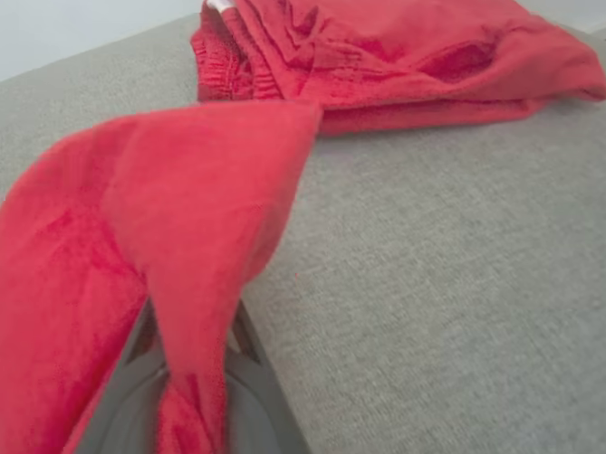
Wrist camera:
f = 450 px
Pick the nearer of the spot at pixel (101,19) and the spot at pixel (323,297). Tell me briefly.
Should be the spot at pixel (323,297).

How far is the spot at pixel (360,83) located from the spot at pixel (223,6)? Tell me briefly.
Just about 9.9 cm.

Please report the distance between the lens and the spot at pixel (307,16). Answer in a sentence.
It's about 21.4 cm away.

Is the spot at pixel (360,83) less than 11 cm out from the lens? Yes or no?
No.

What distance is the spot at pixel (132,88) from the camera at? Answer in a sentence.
The camera is 28.5 cm from the spot at pixel (132,88).

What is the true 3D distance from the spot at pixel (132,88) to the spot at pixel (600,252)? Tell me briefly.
About 25.8 cm apart.

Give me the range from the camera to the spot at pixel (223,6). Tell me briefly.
24.7 cm.

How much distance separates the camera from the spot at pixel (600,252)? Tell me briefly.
About 16.8 cm from the camera.

